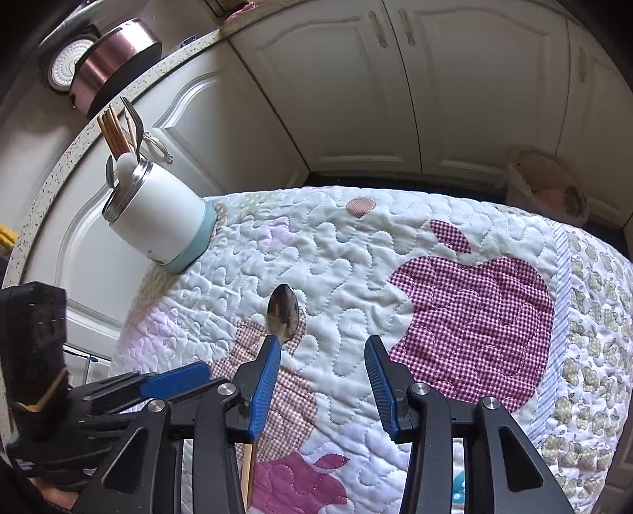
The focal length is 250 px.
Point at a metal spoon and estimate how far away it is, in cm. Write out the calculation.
Location: (282, 316)
Endpoints: (282, 343), (284, 283)
Size in the image = √((284 - 282)² + (343 - 283)²) = 60 px
Actual size ≈ 4.5 cm
Depth = focal length · actual size / size in the image = 250 · 4.5 / 60 = 18.8 cm
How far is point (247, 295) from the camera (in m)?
0.21
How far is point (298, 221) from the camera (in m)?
0.22
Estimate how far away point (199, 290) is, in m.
0.24
